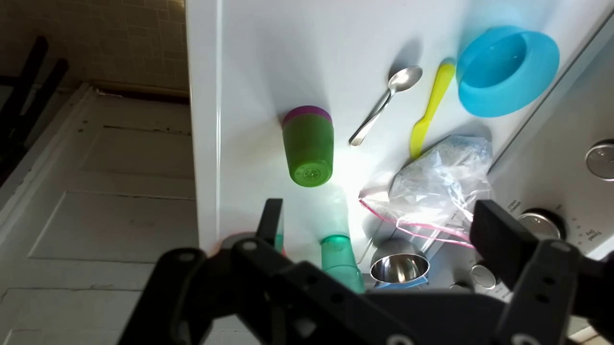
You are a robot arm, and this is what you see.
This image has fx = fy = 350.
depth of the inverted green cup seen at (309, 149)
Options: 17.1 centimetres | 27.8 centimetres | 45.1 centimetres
45.1 centimetres
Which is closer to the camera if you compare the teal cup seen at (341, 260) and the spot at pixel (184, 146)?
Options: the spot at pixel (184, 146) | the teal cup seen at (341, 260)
the teal cup seen at (341, 260)
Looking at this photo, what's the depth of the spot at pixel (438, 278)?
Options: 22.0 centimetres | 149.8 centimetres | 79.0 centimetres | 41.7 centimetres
79.0 centimetres
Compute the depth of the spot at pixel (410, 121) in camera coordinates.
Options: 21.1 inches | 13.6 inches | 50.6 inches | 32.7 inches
21.1 inches
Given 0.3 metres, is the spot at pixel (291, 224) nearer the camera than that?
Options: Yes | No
No
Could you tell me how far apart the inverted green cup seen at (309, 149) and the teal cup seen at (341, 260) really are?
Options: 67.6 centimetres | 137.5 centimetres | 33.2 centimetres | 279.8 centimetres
33.2 centimetres
